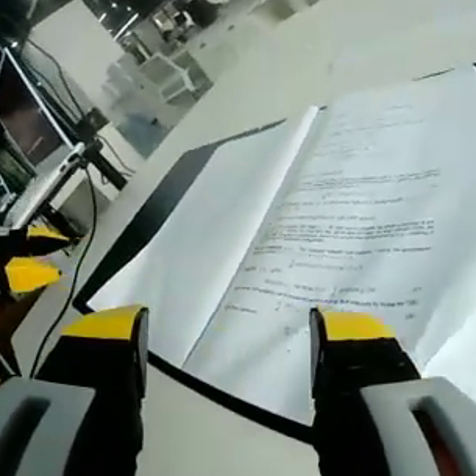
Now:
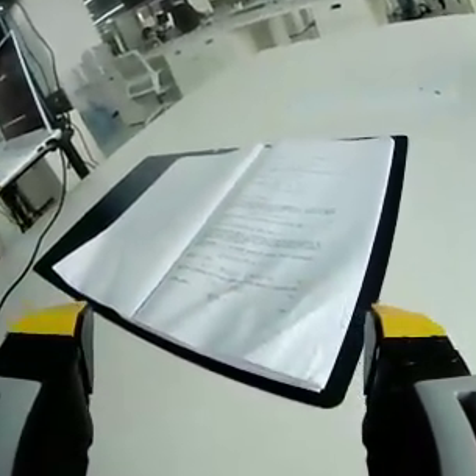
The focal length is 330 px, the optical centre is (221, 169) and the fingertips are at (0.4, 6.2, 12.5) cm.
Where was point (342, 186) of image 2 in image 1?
[435, 136]
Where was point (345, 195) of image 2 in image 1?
[444, 147]
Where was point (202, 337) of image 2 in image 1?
[281, 392]
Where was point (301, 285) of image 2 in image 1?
[422, 295]
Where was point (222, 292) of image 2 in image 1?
[303, 322]
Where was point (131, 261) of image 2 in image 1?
[178, 283]
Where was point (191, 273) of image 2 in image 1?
[255, 297]
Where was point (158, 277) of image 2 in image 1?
[212, 304]
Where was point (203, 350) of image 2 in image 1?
[285, 411]
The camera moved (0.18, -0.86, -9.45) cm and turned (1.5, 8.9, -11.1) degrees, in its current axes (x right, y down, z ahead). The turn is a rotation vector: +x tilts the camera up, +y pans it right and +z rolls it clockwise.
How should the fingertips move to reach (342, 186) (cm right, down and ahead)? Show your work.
In image 1: (435, 136)
Lens distortion: too large to triangulate
Depth by eye ≈ 32.7 cm
Right of the camera ≈ 12.6 cm
Down from the camera ≈ 1.8 cm
From the fingertips = (right, down, depth) - fingertips = (12.6, 1.8, 32.7) - (0.4, 6.2, 12.5) = (12.2, -4.4, 20.2) cm
Between the fingers? no
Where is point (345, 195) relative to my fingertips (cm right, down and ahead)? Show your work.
In image 1: (444, 147)
Lens distortion: too large to triangulate
Depth by eye ≈ 31.3 cm
Right of the camera ≈ 12.4 cm
Down from the camera ≈ 2.6 cm
From the fingertips = (right, down, depth) - fingertips = (12.4, 2.6, 31.3) - (0.4, 6.2, 12.5) = (12.0, -3.6, 18.8) cm
Between the fingers? no
